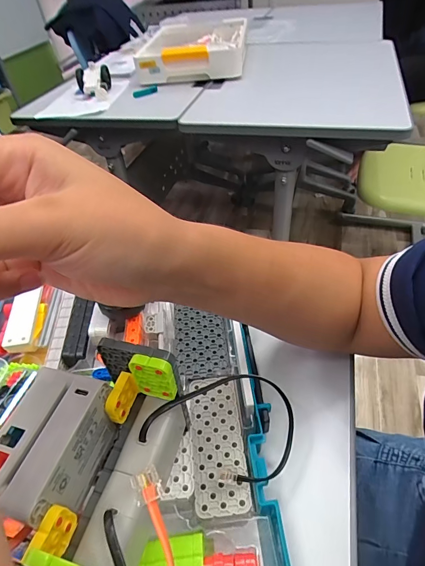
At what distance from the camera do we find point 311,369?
1.129 feet

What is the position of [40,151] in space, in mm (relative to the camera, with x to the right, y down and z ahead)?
(-73, -56, 150)

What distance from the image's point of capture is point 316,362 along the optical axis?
348mm

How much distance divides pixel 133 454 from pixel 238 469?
0.08m

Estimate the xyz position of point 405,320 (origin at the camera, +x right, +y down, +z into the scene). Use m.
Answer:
(0.143, 0.028, 0.263)

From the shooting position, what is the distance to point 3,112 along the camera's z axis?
5.792ft

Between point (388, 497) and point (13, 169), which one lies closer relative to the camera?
point (13, 169)

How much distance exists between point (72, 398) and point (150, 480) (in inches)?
2.96

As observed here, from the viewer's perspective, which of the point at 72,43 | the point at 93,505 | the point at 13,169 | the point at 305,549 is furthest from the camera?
the point at 72,43

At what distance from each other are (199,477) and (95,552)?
0.09 metres

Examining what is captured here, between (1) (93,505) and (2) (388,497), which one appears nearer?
(1) (93,505)

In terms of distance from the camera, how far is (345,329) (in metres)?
0.29

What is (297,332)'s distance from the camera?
0.29 meters

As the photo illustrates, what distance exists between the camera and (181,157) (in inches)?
57.39

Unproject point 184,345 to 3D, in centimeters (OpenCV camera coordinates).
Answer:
(-2.8, 6.1, 34.5)

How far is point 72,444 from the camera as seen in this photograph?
0.19 m

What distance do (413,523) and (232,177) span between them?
1452mm

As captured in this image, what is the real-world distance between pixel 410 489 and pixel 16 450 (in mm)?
399

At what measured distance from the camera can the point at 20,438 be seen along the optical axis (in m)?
0.19

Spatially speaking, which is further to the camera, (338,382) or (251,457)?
(338,382)

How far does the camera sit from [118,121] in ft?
2.74

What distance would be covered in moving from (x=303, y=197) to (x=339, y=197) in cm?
22.0

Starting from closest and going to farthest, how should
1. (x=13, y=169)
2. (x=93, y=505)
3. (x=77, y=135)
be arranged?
(x=13, y=169), (x=93, y=505), (x=77, y=135)
